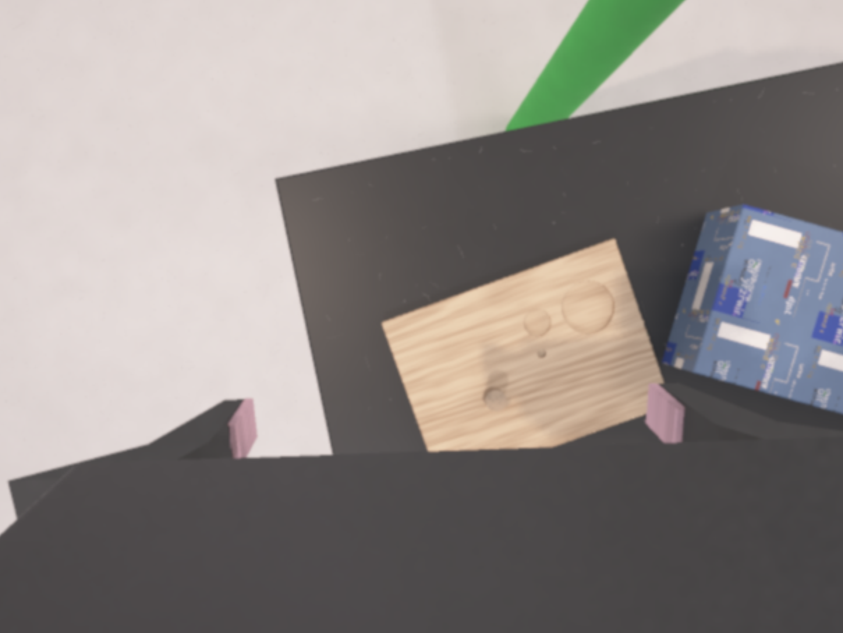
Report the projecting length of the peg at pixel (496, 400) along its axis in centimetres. 1.3
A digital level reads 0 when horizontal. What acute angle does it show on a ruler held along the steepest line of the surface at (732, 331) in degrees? 0
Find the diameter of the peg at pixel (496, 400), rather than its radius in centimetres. 1.5
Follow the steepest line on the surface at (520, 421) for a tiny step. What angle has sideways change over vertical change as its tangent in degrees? 90
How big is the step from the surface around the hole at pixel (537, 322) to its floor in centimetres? 0.4
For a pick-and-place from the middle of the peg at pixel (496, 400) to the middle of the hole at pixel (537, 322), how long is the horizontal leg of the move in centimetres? 6.2
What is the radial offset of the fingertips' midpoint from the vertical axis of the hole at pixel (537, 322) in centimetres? 8.3
